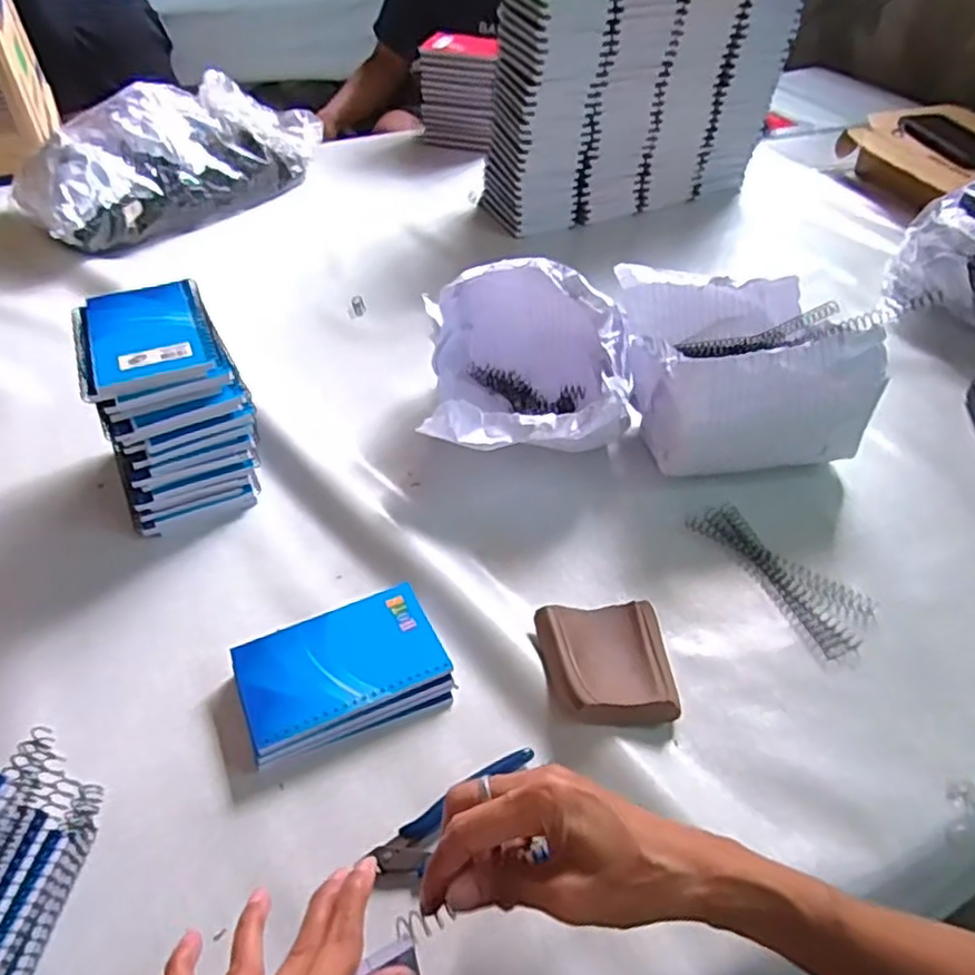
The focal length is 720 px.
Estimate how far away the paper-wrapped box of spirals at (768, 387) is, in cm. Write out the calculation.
Opposite edges: (628, 370), (886, 370)
Physical span ≈ 23.8 cm
Span in the image = 886 - 628 = 258 px
Distance = focal length * physical span / span in the image = 720 * 23.8 / 258 = 66.4 cm
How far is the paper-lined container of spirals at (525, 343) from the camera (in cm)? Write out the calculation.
Opposite edges: (417, 429), (630, 427)
Physical span ≈ 19.2 cm
Span in the image = sqrt((630 - 417)^2 + (429 - 427)^2) = 213 px
Distance = focal length * physical span / span in the image = 720 * 19.2 / 213 = 64.9 cm
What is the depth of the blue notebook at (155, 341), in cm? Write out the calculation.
Opposite edges: (81, 380), (216, 354)
Physical span ≈ 10.7 cm
Span in the image = sqrt((216 - 81)^2 + (380 - 354)^2) = 137 px
Distance = focal length * physical span / span in the image = 720 * 10.7 / 137 = 56.2 cm
